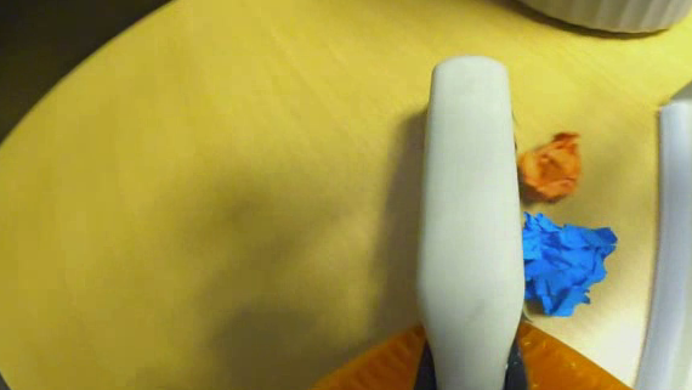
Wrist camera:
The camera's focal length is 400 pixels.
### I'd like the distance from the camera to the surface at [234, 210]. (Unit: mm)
roughly 192 millimetres

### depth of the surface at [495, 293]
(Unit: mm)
roughly 112 millimetres

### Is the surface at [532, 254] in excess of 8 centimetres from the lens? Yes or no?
yes

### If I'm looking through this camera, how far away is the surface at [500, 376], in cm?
roughly 10.5 centimetres

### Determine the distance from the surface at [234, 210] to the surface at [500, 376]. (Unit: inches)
roughly 5.7 inches

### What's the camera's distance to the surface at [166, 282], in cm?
roughly 18.5 centimetres

